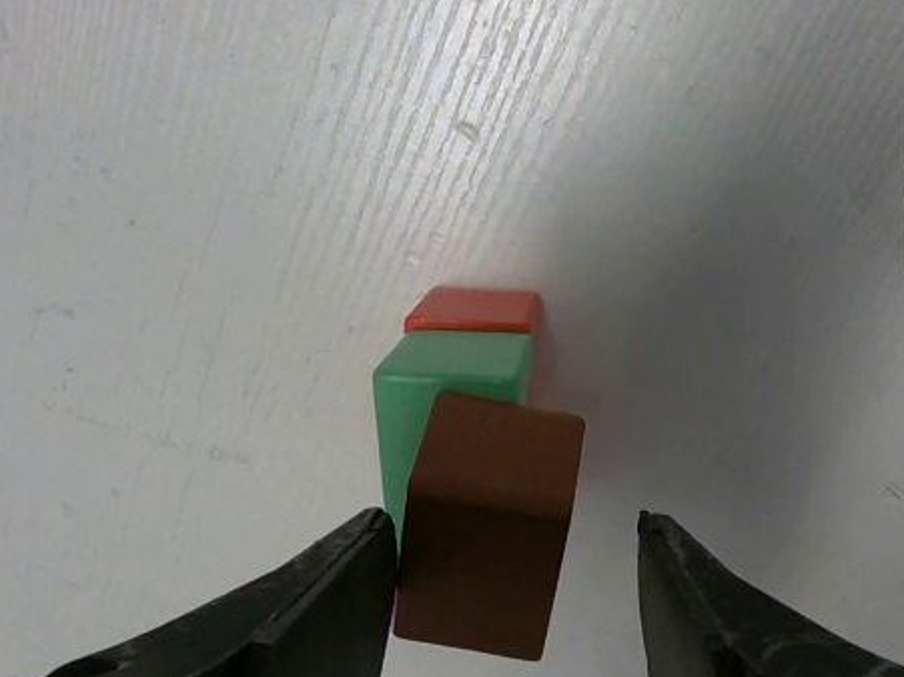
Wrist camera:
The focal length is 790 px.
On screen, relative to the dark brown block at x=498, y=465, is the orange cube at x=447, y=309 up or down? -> up
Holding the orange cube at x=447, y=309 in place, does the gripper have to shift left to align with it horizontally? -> yep
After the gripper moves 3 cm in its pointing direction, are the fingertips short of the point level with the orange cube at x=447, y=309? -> yep
